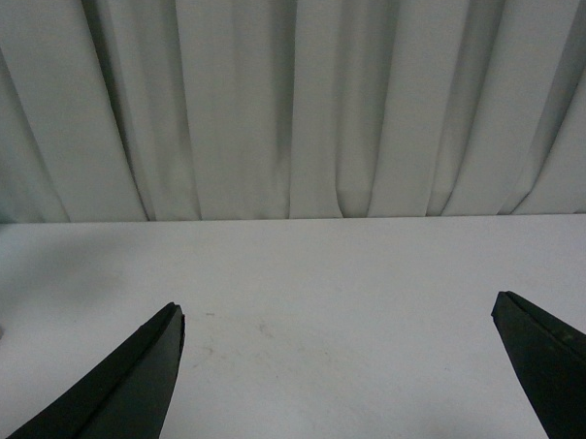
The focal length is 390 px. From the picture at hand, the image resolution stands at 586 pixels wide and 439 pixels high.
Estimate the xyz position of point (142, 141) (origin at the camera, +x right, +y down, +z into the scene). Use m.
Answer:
(-0.217, -0.112, 0.552)

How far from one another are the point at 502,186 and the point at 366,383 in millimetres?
398

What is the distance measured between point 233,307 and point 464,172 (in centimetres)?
39.5

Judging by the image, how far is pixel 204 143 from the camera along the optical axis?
54.9 centimetres

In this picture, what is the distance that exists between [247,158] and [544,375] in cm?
51.6

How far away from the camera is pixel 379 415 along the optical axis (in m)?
0.35

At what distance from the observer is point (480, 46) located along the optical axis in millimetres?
494

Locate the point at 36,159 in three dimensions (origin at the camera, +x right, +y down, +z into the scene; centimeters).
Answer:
(-38.9, -9.1, 57.9)

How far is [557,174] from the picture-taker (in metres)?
0.59

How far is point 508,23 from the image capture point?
0.46 meters

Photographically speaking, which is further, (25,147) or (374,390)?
(25,147)

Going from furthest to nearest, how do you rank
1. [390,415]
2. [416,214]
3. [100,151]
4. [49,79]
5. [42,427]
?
[416,214]
[100,151]
[49,79]
[390,415]
[42,427]

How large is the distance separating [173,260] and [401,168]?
0.36m

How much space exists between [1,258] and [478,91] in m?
0.72

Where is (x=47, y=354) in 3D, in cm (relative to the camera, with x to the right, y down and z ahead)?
(-26.5, 14.6, 41.2)

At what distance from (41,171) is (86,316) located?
27.2 centimetres

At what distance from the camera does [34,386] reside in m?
0.38

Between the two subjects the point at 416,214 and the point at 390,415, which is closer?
the point at 390,415

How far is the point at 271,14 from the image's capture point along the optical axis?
45.9 cm

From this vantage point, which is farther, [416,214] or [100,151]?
[416,214]

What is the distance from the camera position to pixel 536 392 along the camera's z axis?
0.08 meters

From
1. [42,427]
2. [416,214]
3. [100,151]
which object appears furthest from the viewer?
[416,214]

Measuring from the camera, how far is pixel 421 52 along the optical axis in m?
0.47
